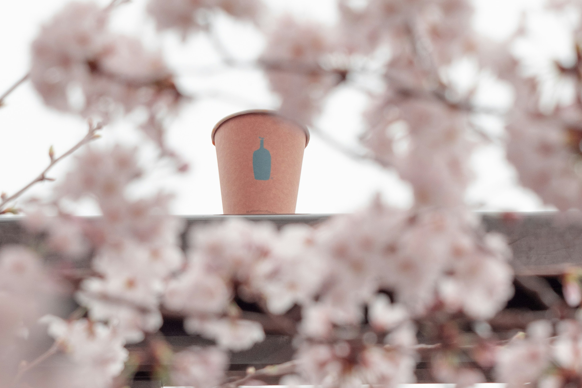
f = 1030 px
What is the real-world size of the pink blossom cluster at (99, 70) at its longest? [inches] No need to be exact.
It's about 4 inches long.
So how far away from us is the pink blossom cluster at (99, 70) in this picture? [inches] No need to be exact.
25 inches or so.
